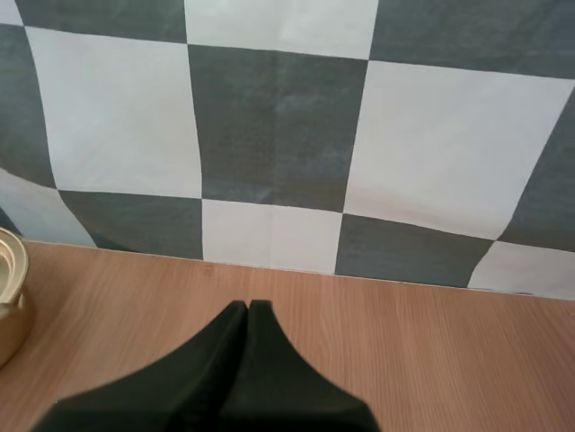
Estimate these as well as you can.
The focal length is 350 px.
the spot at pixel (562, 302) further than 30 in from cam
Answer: No
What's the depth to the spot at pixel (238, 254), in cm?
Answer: Maybe 41.4 cm.
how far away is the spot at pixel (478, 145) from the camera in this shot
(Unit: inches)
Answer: The spot at pixel (478, 145) sits about 12.0 in away.
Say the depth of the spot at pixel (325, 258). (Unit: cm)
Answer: Somewhere near 40.8 cm.
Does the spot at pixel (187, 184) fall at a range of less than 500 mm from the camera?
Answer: Yes
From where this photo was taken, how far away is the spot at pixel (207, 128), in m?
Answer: 0.345 m, roughly.
